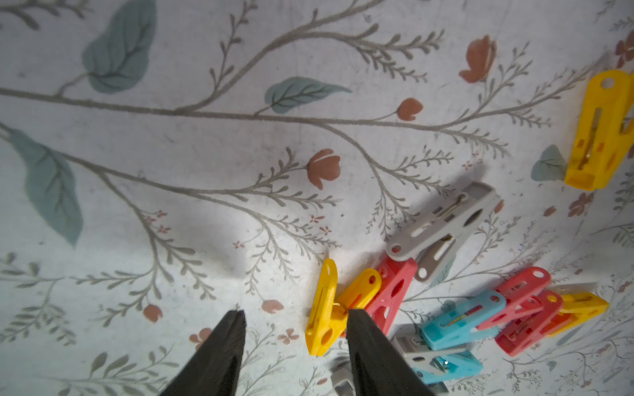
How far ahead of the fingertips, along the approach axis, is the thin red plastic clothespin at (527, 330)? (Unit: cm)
about 4.3 cm
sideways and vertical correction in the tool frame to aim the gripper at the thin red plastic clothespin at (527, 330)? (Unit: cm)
right: 17.0 cm, down: 7.1 cm
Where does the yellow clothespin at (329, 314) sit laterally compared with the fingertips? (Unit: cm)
right: 1.4 cm
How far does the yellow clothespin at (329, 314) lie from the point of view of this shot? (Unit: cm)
about 11.1 cm
